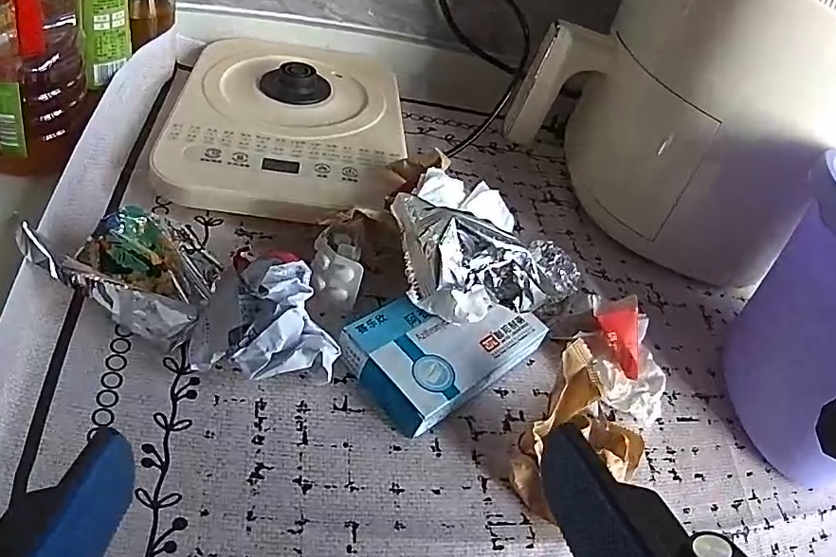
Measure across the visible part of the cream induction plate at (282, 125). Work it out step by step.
Physical size ≈ 17.2 cm
Edge pixels: (167, 115), (405, 147)
Size in the image = √((405 − 167)² + (147 − 115)²) = 240 px
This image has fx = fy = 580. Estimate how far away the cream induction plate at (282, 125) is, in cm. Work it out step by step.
Distance from the camera = focal length × physical size / size in the image = 580 × 17.2 / 240 = 41.6 cm
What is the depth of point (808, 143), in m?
0.30
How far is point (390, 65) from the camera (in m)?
0.51
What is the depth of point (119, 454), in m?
0.10
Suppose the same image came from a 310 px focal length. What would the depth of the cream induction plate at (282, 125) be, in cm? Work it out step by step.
Distance from the camera = focal length × physical size / size in the image = 310 × 17.2 / 240 = 22.2 cm
